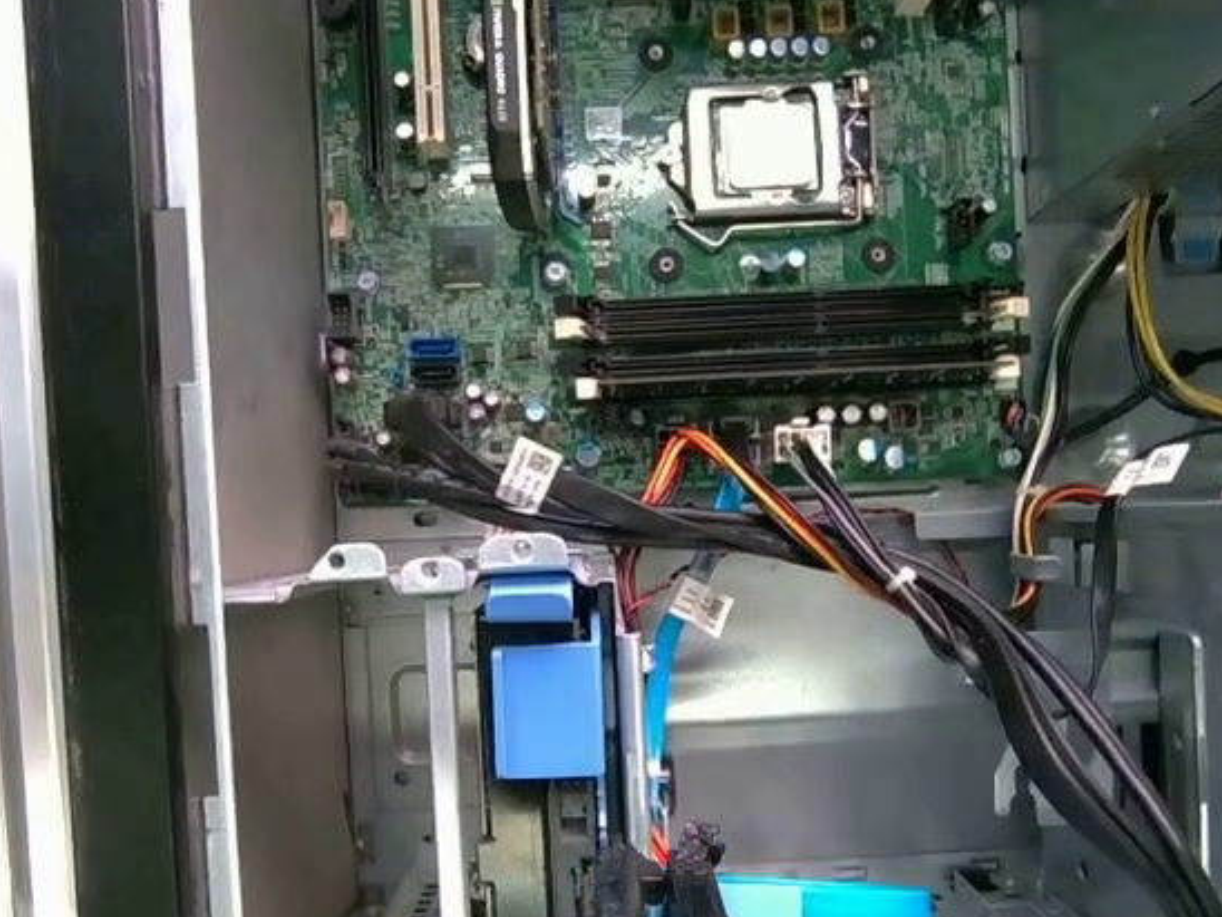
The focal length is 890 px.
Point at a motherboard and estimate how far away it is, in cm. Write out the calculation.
Location: (623, 217)
Edges: (326, 242), (1017, 242)
Span in pixels = 1017 − 326 = 691 px
True span ≈ 24.4 cm
Depth = focal length × true span ÷ span in pixels = 890 × 24.4 ÷ 691 = 31.4 cm
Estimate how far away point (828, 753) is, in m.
0.331
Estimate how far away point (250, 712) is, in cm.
23.1
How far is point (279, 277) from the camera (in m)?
0.263
